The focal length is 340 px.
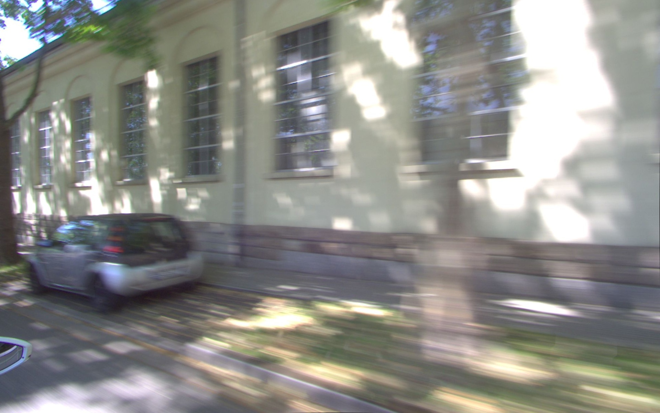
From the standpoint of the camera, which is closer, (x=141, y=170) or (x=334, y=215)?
(x=334, y=215)

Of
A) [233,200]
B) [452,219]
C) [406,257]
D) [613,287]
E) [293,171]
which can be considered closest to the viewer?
[452,219]

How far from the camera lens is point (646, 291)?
4.58 metres

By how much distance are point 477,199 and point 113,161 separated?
13.0 metres

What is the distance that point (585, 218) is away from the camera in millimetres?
5011

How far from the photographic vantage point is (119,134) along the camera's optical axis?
39.3 feet

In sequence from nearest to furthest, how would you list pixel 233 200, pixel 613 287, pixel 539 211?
pixel 613 287 < pixel 539 211 < pixel 233 200

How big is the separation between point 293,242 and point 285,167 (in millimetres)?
1905

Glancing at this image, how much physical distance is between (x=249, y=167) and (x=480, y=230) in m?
6.56

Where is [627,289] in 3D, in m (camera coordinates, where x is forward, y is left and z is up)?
(4.68, -4.12, -1.02)

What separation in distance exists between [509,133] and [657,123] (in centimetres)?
192

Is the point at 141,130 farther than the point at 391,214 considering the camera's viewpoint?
Yes

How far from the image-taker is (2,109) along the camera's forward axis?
8973 mm

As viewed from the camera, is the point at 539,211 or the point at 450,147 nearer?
the point at 450,147

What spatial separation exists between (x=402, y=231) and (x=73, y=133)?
14.4m

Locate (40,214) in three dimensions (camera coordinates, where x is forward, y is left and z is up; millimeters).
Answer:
(15241, 13076, -57)

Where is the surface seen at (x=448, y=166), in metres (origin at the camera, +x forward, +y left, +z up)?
(3.02, -1.06, 0.40)

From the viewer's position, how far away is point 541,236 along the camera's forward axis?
17.4ft

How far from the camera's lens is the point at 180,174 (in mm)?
10164

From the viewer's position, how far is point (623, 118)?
15.7 ft

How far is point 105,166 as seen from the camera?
12267 millimetres

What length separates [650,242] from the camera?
4689 mm

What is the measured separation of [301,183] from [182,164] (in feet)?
15.0
